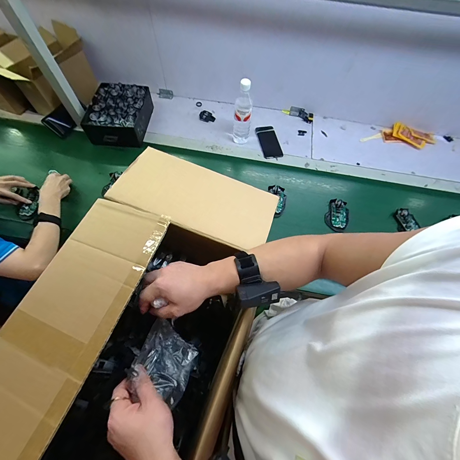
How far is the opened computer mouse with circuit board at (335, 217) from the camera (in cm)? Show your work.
Edges: (336, 198), (336, 232)
Physical size: about 11.1 cm
Size in pixels = 232 - 198 = 34 px
Focal length: about 230 px
Depth = focal length * physical size / size in pixels = 230 * 11.1 / 34 = 75.1 cm
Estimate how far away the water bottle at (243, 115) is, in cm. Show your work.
Edges: (245, 78), (240, 144)
Physical size: about 23.4 cm
Size in pixels = sqrt((245 - 240)^2 + (144 - 78)^2) = 66 px
Depth = focal length * physical size / size in pixels = 230 * 23.4 / 66 = 81.5 cm
